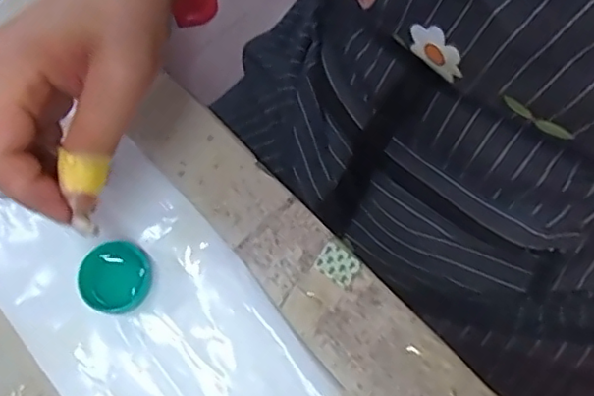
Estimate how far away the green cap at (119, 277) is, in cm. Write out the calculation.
Opposite edges: (76, 278), (152, 278)
Actual size ~ 3.6 cm
Size in pixels = 152 - 76 = 76 px
Focal length ~ 590 px
Depth = focal length * actual size / size in pixels = 590 * 3.6 / 76 = 27.9 cm
